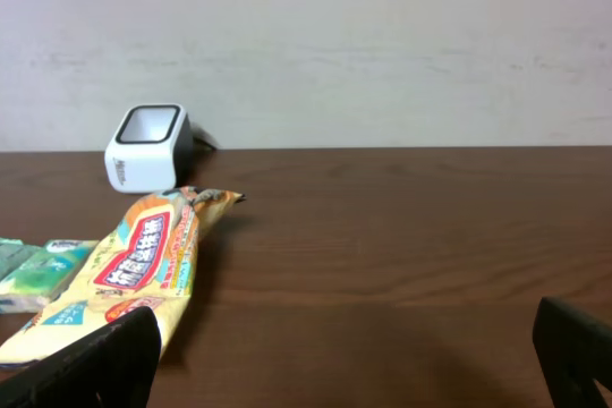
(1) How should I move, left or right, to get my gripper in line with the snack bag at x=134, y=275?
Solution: Left.
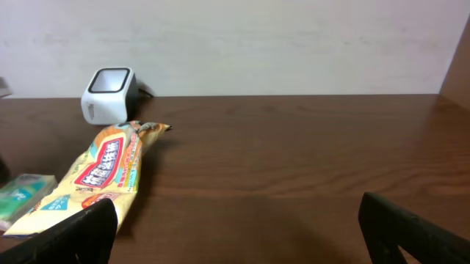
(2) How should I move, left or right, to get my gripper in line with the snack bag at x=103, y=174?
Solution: Left.
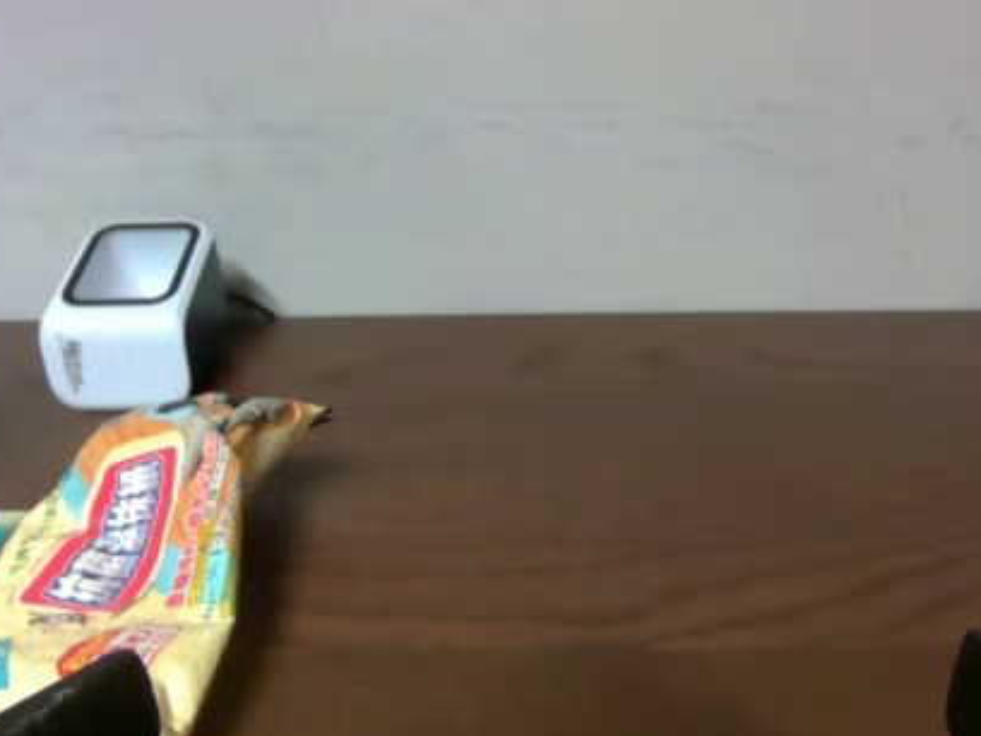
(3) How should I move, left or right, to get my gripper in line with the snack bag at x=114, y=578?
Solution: Left.
